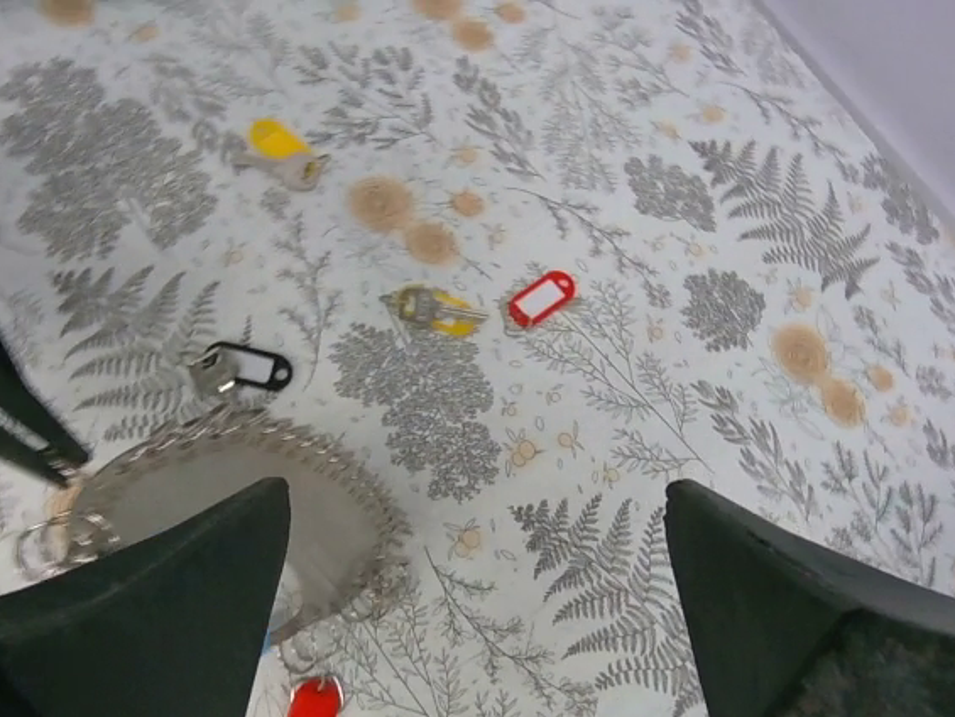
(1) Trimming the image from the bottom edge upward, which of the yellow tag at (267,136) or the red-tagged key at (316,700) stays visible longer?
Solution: the yellow tag
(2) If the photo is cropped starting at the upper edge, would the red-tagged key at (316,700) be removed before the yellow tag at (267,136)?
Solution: no
